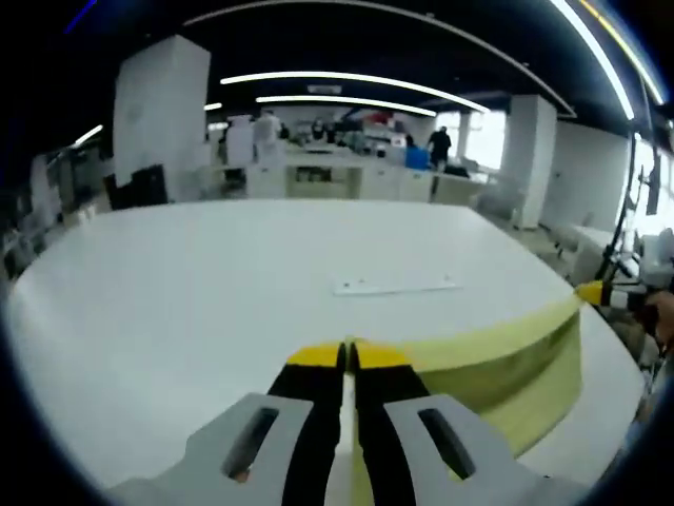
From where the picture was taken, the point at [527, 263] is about 22.2in away.
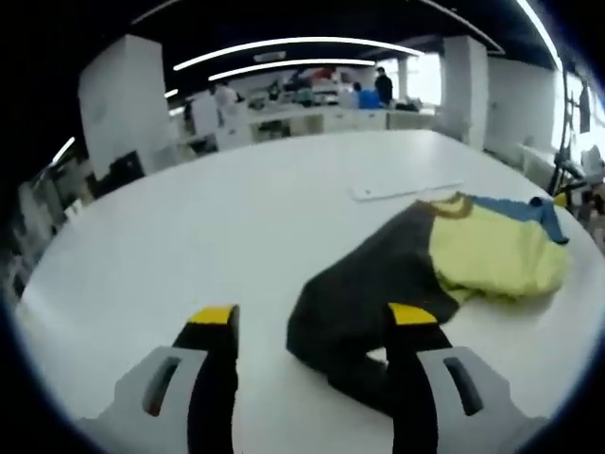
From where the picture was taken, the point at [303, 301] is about 6.4in away.
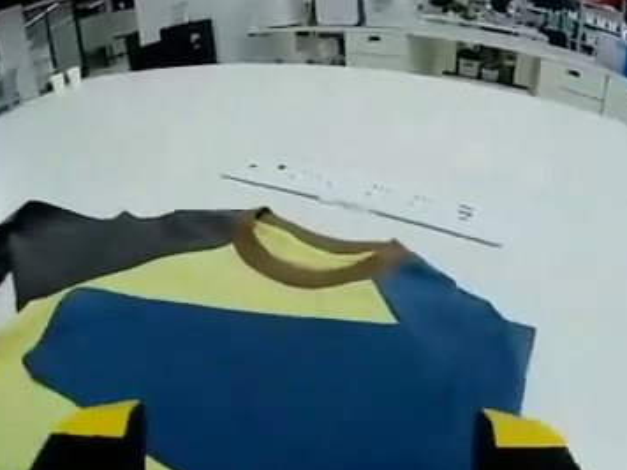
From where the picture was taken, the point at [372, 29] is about 75.3in away.
